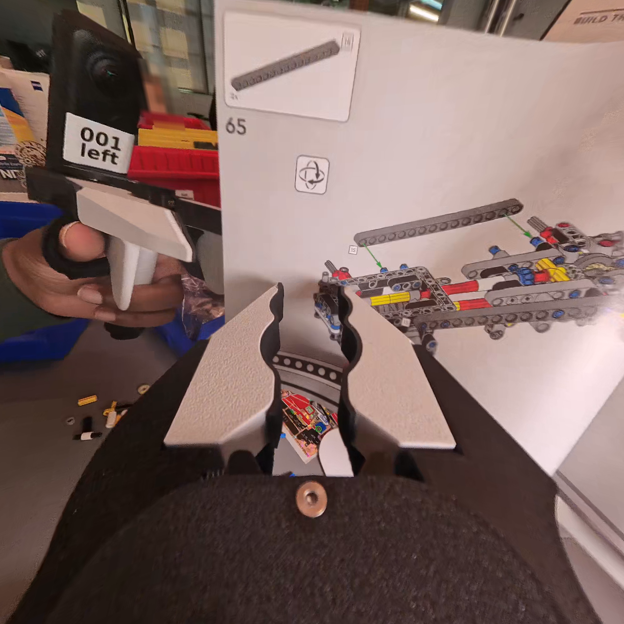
[request] Can you estimate how far the surface at x=0, y=462 is from the surface at x=503, y=547? (Unit: m) Return JSON.
[reply] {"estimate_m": 0.406}
[request] The surface at x=615, y=327 is how far from the camera? (Unit: m) Return JSON.
[reply] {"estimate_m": 0.124}
[request] Distance to the surface at x=0, y=462 exceeds distance to the surface at x=55, y=260 by how much? (Unit: m) Return JSON.
[reply] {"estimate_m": 0.096}
[request] If you stretched a string from the surface at x=532, y=203 straight to the surface at x=615, y=327, how long would it be? (Unit: m) Return JSON.
[reply] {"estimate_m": 0.070}
